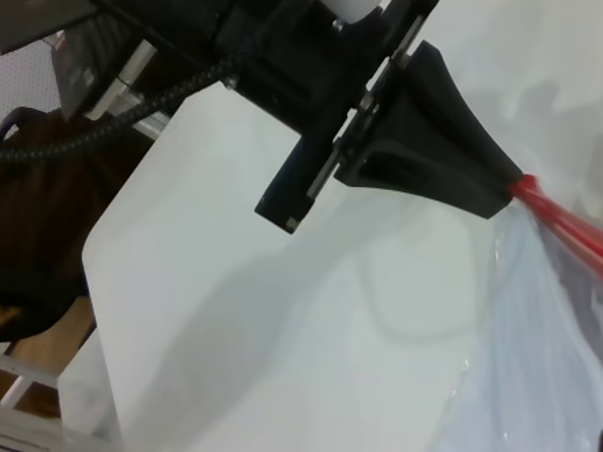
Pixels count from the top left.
How far does the surface at (x=275, y=377) lie from the point of view of this shot?
[A] 0.26 metres [B] 0.19 metres [C] 0.51 metres [D] 0.37 metres
Answer:
[C]
Quick check: how far is the surface at (x=171, y=149) from the surface at (x=490, y=77)?
[A] 0.38 metres [B] 0.82 metres
Answer:
[A]
What's the z-distance of the surface at (x=171, y=149) from the camera?
[A] 0.42 metres [B] 1.44 metres [C] 2.68 metres [D] 0.77 metres
Answer:
[D]
What's the distance from my viewpoint to the surface at (x=233, y=424)?
[A] 0.29 metres [B] 0.53 metres
Answer:
[B]
How far is the surface at (x=182, y=217) from where the picture was taken?
[A] 0.70 metres [B] 0.22 metres [C] 0.39 metres [D] 1.25 metres
Answer:
[A]
From the surface at (x=275, y=377), how far is the surface at (x=233, y=424)?
[A] 0.01 metres [B] 0.04 metres [C] 0.02 metres [D] 0.08 metres
Answer:
[B]
depth from camera for the surface at (x=490, y=77)
[A] 0.48 metres [B] 0.32 metres [C] 0.15 metres [D] 0.22 metres
Answer:
[A]
